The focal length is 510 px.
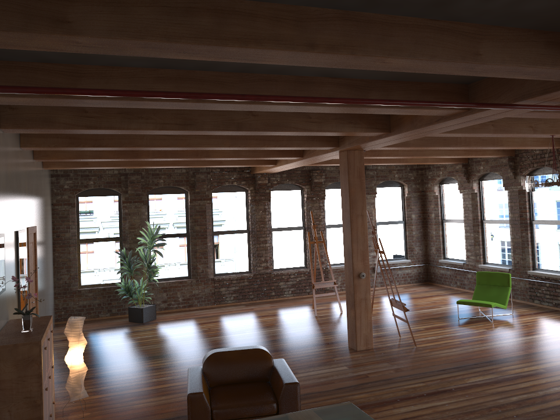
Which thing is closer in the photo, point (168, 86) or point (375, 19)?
point (375, 19)

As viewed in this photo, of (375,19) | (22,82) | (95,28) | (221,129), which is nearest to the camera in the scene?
(95,28)

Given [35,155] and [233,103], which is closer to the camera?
[233,103]

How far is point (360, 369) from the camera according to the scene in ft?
23.1

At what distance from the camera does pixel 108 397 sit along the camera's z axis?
6431 mm

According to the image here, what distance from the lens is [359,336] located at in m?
7.95

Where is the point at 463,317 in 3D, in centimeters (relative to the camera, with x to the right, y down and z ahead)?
(350, 204, 987)

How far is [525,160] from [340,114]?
6196 millimetres

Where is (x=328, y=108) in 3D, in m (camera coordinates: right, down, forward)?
(0.44, -0.93, 4.67)

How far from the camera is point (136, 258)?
1073 cm

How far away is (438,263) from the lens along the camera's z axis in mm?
13656

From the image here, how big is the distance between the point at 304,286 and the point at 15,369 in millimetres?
9032

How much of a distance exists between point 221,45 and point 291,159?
707 centimetres

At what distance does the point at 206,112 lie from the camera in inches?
224

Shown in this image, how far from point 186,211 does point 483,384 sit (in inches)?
302

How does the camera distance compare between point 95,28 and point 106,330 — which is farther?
point 106,330

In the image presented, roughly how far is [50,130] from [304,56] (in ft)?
10.9

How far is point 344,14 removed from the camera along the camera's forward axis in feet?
9.89

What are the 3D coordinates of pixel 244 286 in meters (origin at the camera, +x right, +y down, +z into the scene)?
(-0.84, 1.82, 12.35)

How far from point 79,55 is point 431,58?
2446 mm

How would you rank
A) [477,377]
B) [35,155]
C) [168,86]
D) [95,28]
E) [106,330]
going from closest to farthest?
1. [95,28]
2. [168,86]
3. [477,377]
4. [35,155]
5. [106,330]

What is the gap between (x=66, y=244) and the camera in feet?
36.2

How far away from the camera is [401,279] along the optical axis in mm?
13824
